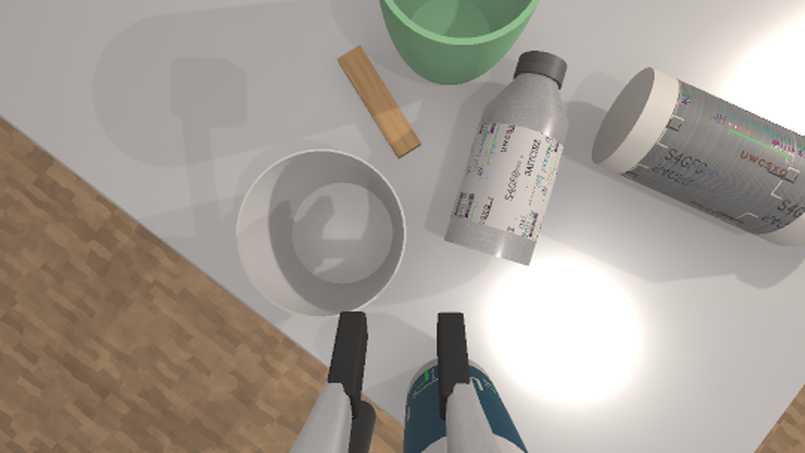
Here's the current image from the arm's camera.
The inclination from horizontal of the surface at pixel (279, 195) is 81°.
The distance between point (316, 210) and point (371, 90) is 88mm.
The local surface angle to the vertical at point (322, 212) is 90°.
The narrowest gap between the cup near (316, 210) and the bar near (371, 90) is 25mm.
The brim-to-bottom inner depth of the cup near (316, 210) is 65mm.
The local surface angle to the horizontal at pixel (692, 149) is 24°.
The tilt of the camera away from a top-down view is 2°.
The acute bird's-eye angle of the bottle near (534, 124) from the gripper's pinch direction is 74°.
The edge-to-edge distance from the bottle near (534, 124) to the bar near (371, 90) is 35mm.
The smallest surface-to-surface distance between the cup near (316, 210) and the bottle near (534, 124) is 25mm.
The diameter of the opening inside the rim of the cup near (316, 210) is 87mm.
